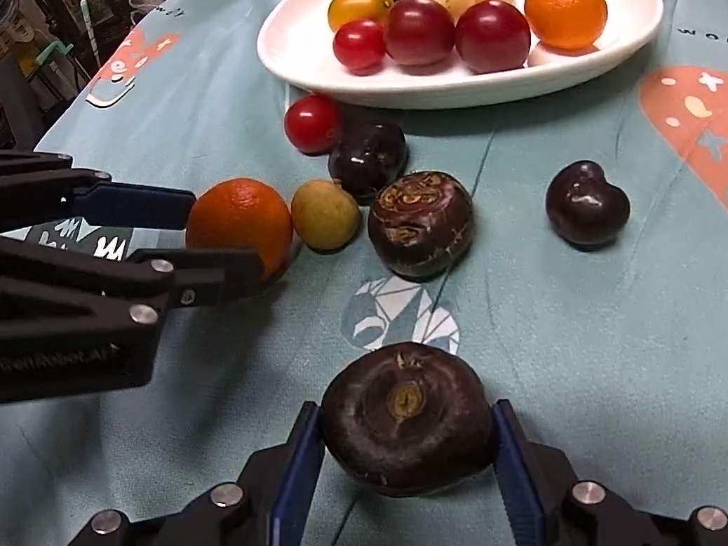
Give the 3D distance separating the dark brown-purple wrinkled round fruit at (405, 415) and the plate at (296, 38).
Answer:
Approximately 25.7 cm
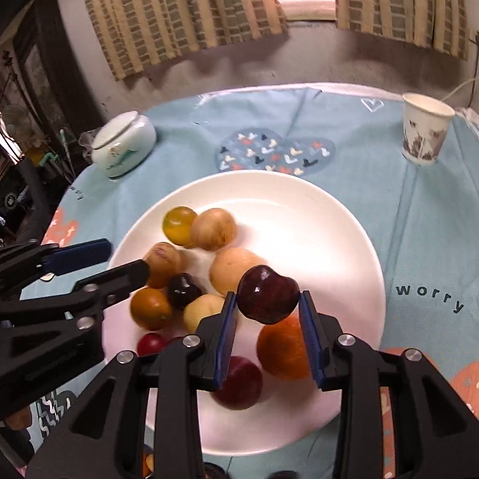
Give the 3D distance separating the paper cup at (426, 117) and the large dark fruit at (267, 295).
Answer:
Approximately 25.6 cm
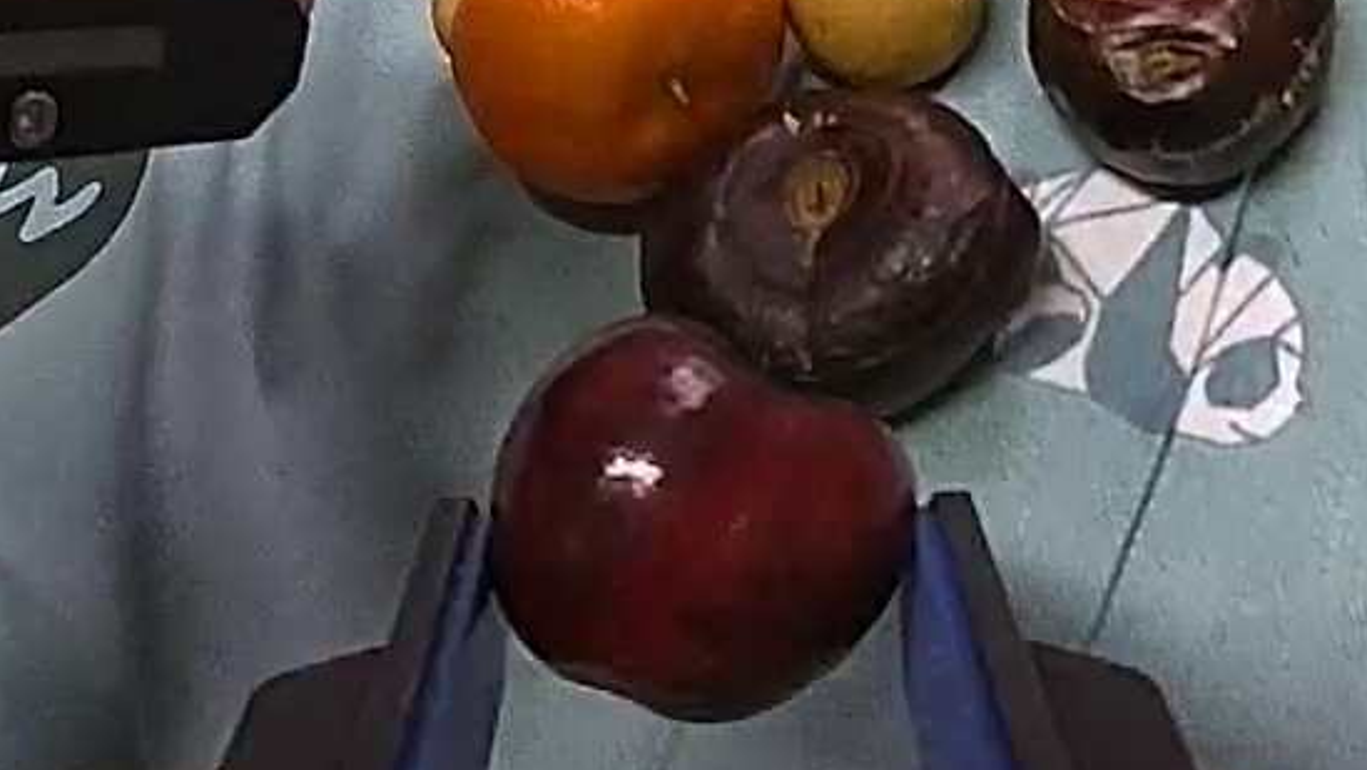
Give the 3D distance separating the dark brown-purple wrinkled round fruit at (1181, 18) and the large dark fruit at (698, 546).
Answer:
Approximately 10.4 cm
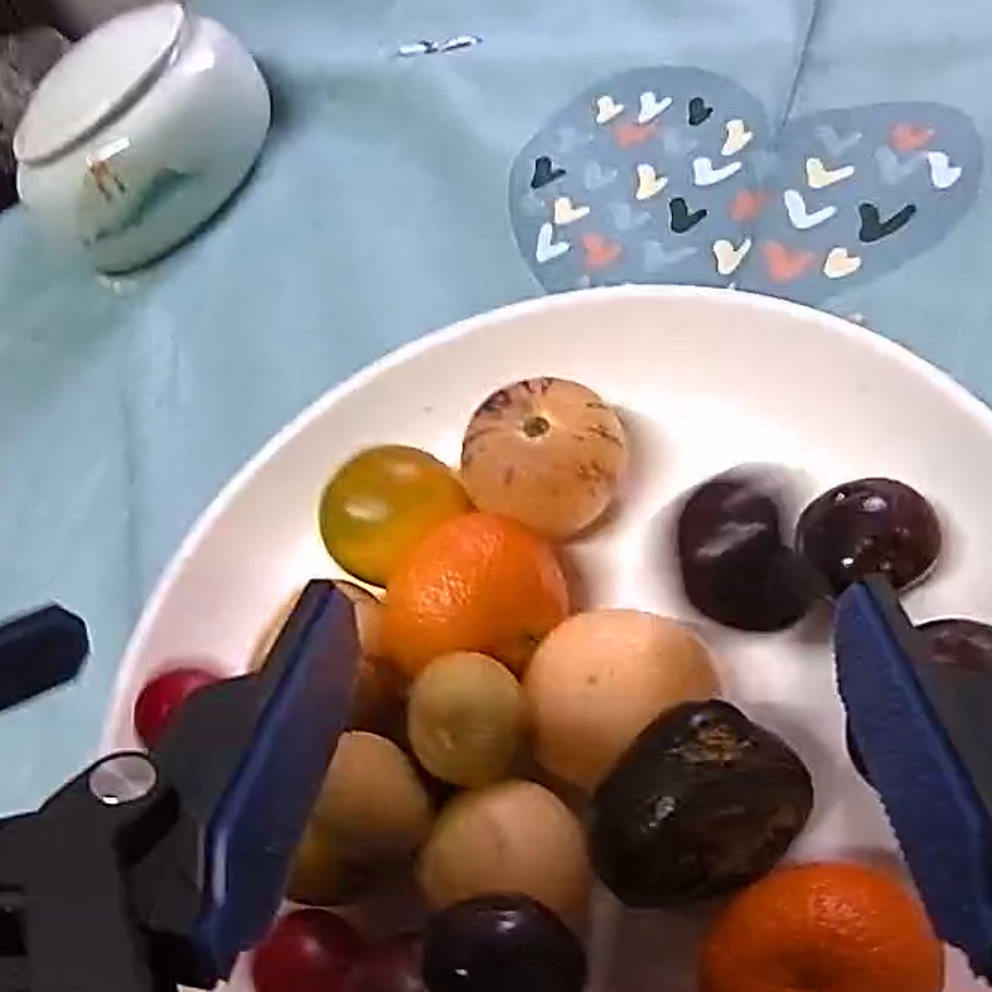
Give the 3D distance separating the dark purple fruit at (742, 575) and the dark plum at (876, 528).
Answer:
Approximately 3.1 cm
